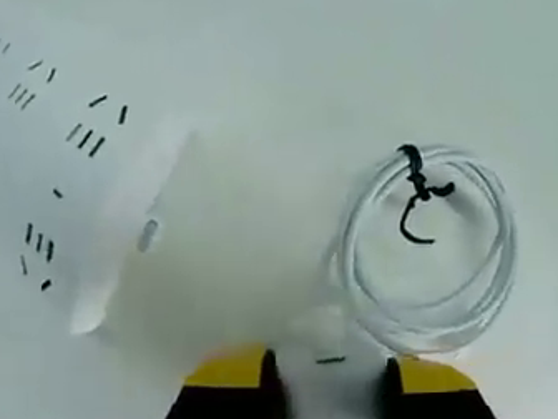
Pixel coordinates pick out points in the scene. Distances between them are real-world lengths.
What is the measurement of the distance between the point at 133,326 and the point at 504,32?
0.284 meters

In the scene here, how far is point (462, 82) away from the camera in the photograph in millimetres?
172

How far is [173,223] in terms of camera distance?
0.533 feet

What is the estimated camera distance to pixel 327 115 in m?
0.169

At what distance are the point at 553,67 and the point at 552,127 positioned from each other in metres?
0.051

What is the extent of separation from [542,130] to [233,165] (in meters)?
0.185

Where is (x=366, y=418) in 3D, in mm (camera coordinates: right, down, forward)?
(23, 61, 87)

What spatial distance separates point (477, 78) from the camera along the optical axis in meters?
0.173

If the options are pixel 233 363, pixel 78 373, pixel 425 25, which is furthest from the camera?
pixel 425 25

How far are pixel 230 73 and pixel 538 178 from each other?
0.185 meters

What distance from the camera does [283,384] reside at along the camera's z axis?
0.307 ft

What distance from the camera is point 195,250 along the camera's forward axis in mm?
161

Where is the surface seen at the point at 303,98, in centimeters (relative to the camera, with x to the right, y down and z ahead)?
(1.1, -5.5, 17.0)

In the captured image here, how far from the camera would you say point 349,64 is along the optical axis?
0.568 ft

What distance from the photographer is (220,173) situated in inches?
6.51

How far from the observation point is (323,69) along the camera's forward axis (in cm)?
17.2

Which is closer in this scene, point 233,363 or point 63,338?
point 233,363

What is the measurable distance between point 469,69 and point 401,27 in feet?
0.157

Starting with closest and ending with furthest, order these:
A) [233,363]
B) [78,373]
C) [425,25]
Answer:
[233,363], [78,373], [425,25]

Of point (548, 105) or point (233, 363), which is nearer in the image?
point (233, 363)

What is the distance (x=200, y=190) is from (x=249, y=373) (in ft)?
0.310

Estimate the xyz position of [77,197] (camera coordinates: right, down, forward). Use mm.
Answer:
(-108, -6, 164)
